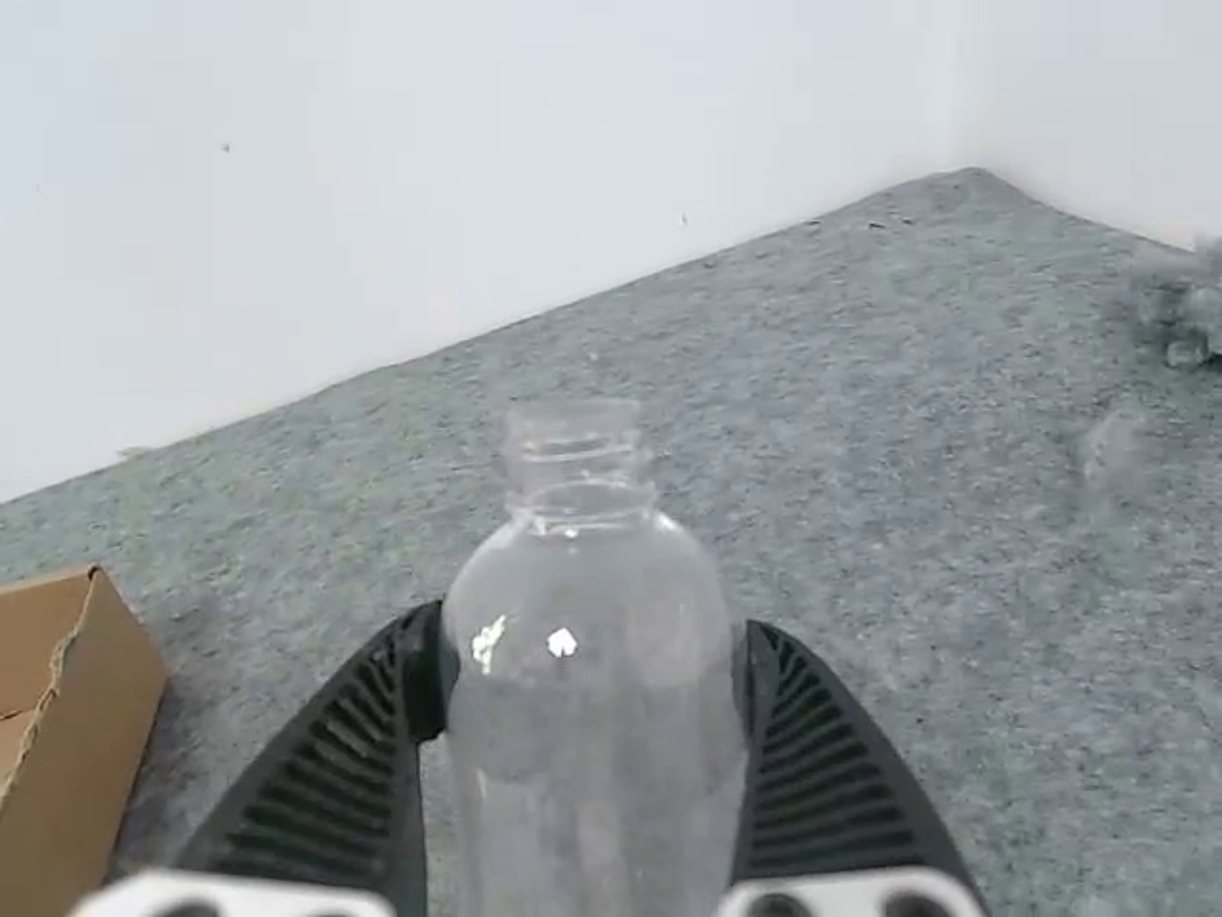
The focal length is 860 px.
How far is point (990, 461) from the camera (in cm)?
32.7
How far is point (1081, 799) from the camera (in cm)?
22.5
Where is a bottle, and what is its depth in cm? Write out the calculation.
Location: (596, 736)
Edges: (450, 661), (742, 656)
Size in pixels = √((742 - 450)² + (661 - 656)²) = 292 px
True size ≈ 4.0 cm
Depth = focal length × true size / size in pixels = 860 × 4.0 / 292 = 11.8 cm
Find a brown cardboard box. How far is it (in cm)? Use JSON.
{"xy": [83, 673], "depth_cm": 25.0}
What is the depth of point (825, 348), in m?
0.404
